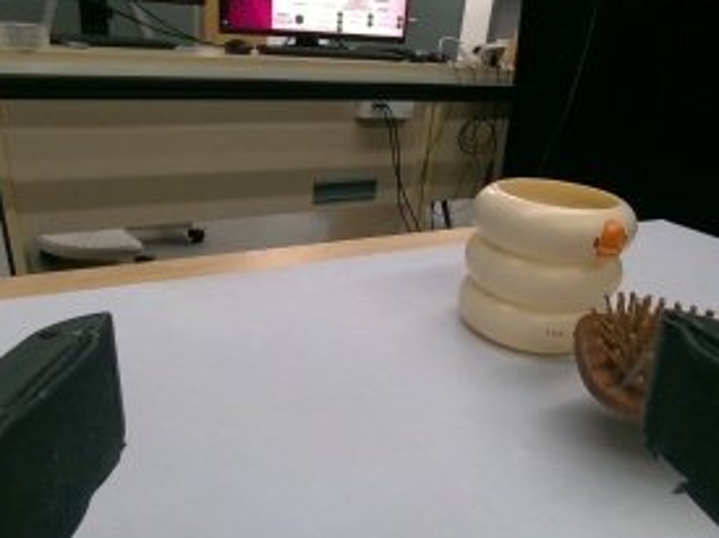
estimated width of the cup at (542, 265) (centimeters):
9.8
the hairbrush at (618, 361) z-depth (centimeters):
28.2
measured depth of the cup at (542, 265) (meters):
0.350
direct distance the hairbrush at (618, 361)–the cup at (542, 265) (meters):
0.086
